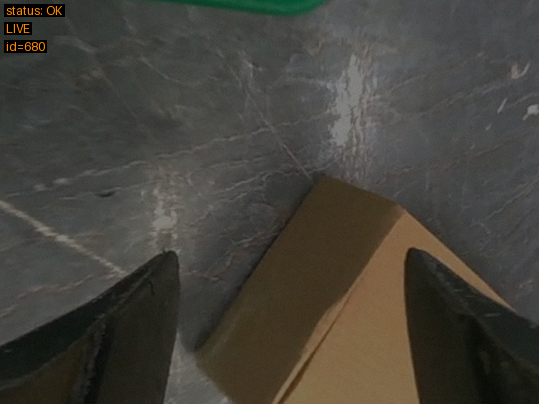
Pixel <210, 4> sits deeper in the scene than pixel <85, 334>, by 49 mm.
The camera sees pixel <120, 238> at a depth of 214 mm.
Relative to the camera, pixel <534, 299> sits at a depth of 336 mm.
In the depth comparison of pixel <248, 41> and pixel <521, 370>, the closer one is pixel <521, 370>.
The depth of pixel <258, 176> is 231 mm.
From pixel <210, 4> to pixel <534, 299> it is 278 mm.
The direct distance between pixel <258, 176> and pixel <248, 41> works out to 52 mm.
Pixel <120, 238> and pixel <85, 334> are 122 mm apart.
